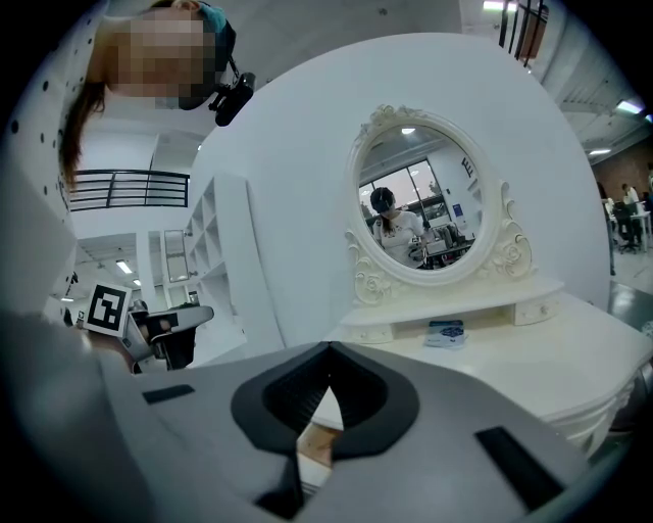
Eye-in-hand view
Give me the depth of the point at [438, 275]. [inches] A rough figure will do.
18

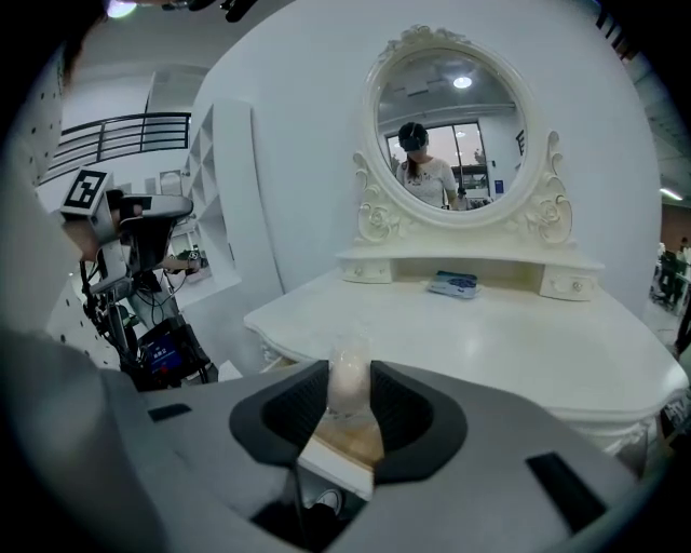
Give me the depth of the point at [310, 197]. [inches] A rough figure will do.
27

